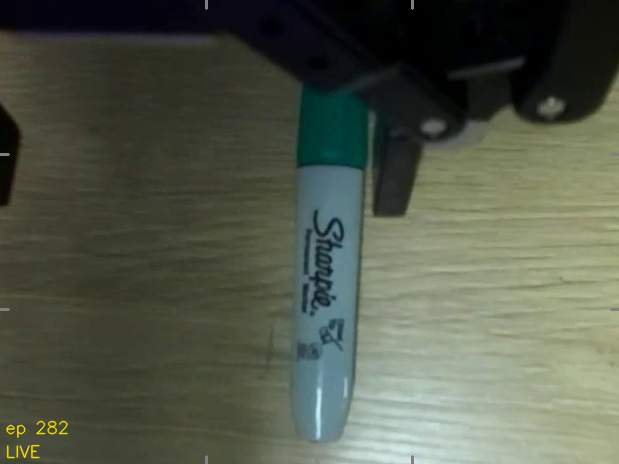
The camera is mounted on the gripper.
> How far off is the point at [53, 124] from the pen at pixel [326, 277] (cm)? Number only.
12.0
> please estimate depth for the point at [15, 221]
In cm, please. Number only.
24.9
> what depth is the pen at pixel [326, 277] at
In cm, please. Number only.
21.5
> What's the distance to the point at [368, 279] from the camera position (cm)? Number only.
23.0
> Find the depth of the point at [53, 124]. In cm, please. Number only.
25.2
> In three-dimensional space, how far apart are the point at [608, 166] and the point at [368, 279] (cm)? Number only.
9.0
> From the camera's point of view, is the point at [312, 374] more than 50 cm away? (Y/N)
N
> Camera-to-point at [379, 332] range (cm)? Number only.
22.7
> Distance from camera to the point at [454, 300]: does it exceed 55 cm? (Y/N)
N
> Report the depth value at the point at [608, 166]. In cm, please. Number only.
22.4
